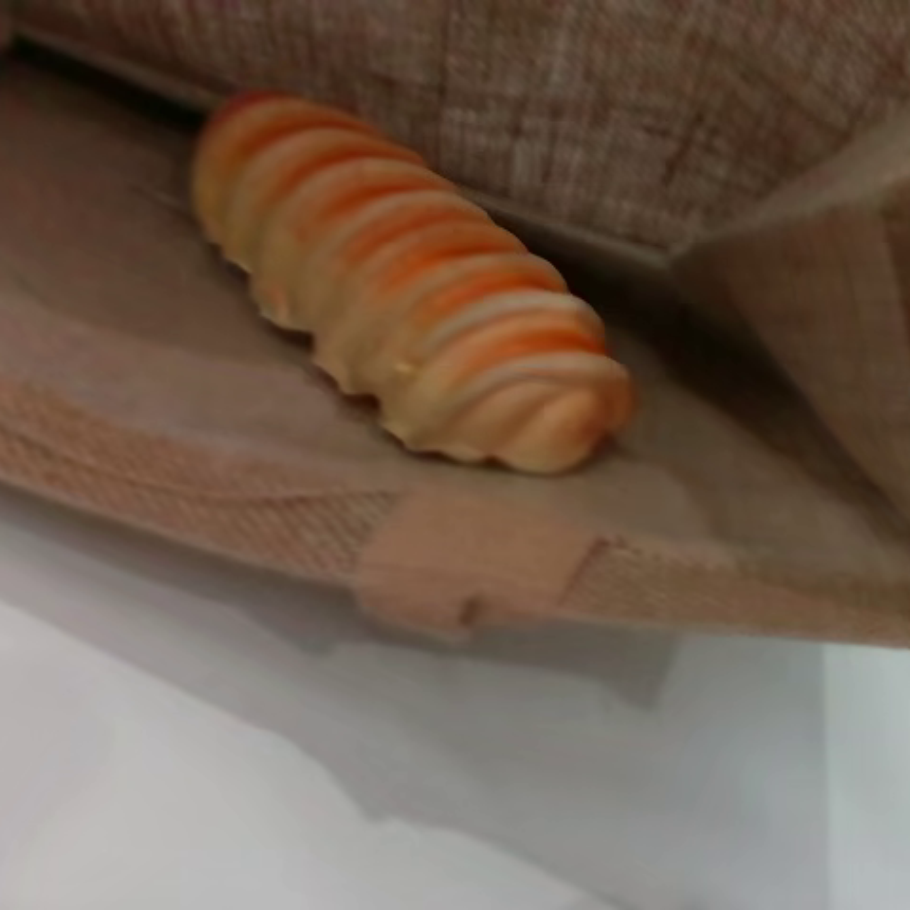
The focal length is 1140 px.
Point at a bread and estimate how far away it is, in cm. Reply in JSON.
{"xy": [419, 285], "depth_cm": 24.1}
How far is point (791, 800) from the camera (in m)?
0.247
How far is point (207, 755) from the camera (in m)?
0.194
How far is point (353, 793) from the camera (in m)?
0.204
